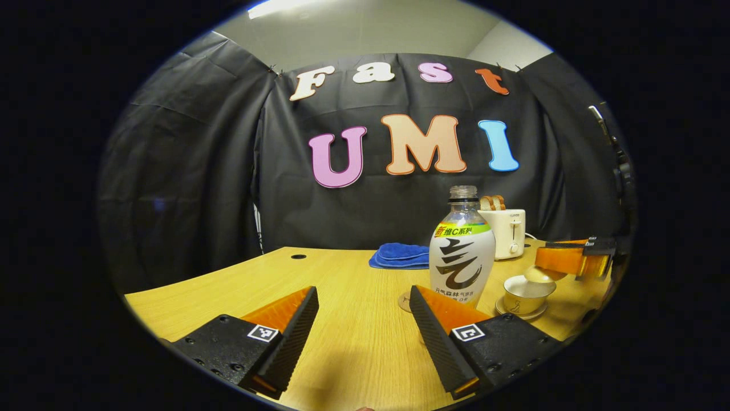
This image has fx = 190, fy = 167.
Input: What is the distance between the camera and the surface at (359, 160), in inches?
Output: roughly 30.2 in
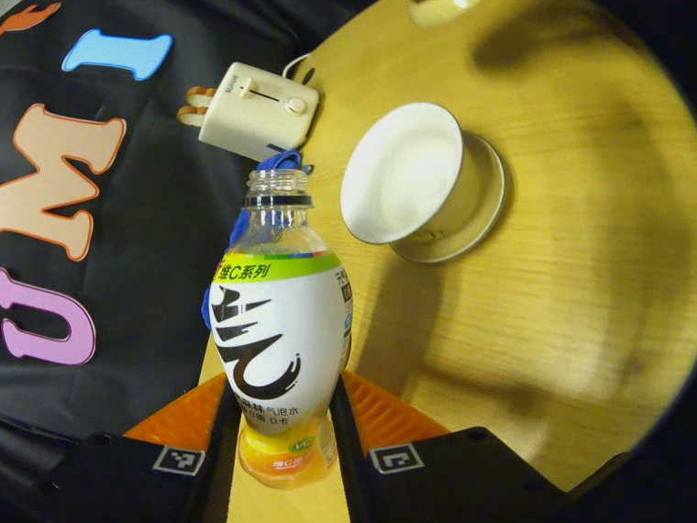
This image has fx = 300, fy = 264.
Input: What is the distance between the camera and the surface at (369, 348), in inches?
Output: roughly 7.3 in
